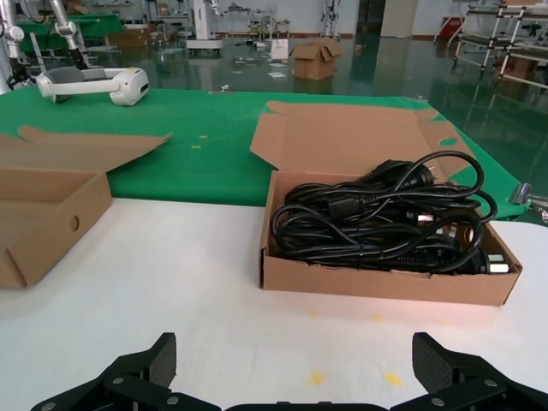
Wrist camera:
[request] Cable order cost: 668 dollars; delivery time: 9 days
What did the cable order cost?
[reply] 668 dollars
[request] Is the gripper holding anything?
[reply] No, the gripper's jaws are open and nothing is between them.
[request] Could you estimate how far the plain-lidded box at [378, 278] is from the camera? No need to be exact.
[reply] 309 millimetres
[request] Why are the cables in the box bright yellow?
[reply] They aren't; they're black.
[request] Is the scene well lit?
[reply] Yes, the scene is brightly and fairly evenly lit.
